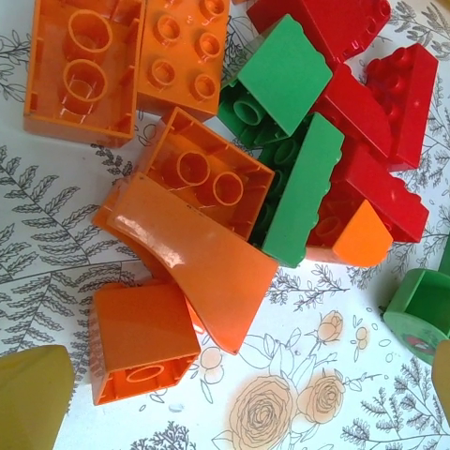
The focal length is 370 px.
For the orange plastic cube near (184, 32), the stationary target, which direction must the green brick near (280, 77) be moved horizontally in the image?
left

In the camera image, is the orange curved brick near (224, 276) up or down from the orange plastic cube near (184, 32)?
down

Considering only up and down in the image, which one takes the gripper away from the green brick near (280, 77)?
down

